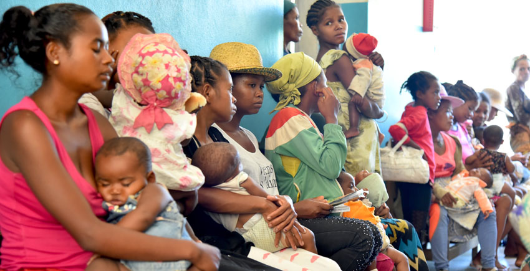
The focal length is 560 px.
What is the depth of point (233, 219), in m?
2.500
